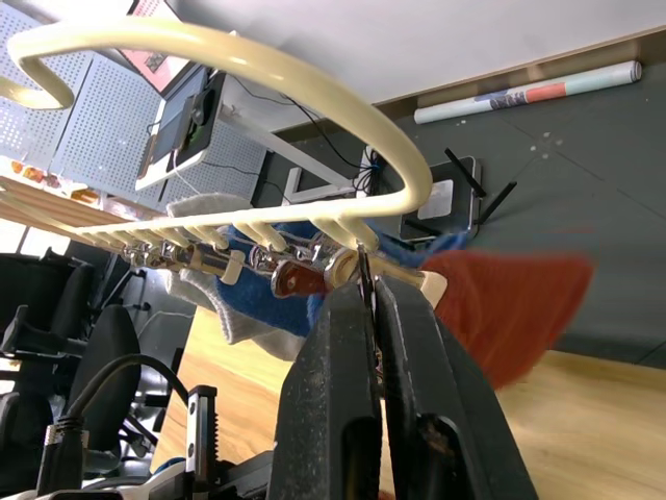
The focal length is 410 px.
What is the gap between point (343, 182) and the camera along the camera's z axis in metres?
1.400

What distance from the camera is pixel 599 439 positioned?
9.51 inches

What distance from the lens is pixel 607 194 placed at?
0.868 metres

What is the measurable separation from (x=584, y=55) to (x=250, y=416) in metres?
1.017

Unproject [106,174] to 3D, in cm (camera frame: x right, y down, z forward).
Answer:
(-84.1, -27.4, 150.5)

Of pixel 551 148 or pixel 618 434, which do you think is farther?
pixel 551 148

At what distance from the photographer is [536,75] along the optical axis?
3.303 feet

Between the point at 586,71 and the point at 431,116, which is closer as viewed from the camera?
the point at 586,71

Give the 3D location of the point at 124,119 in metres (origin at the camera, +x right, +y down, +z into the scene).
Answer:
(-0.778, -0.480, 1.508)

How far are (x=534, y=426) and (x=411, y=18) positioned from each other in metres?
0.951

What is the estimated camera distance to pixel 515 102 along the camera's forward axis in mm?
1058

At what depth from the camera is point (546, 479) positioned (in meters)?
0.253

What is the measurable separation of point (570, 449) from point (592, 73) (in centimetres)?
97.0

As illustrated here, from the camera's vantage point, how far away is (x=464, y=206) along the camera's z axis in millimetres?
1048

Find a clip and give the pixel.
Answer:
(359, 267)

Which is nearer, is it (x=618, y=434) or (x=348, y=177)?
(x=618, y=434)

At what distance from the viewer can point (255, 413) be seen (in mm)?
470

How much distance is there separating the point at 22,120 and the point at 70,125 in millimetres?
134
